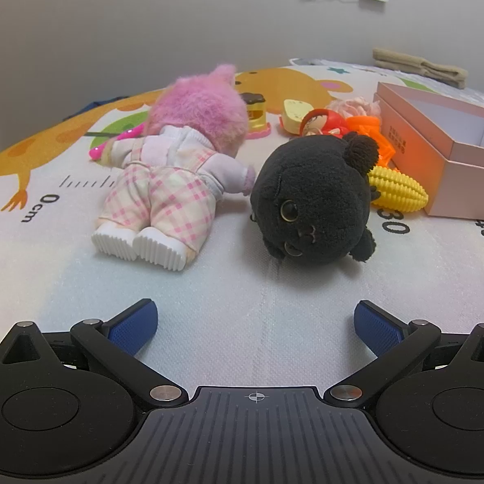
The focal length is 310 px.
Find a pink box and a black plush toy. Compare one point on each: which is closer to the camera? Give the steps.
Pink box: pixel (478, 167), depth ~ 19.0 cm
Black plush toy: pixel (312, 193), depth ~ 14.1 cm
Depths: 14.1 < 19.0
Answer: black plush toy
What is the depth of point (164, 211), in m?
0.171
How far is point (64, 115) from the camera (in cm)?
114.9
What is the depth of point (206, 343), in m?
0.140
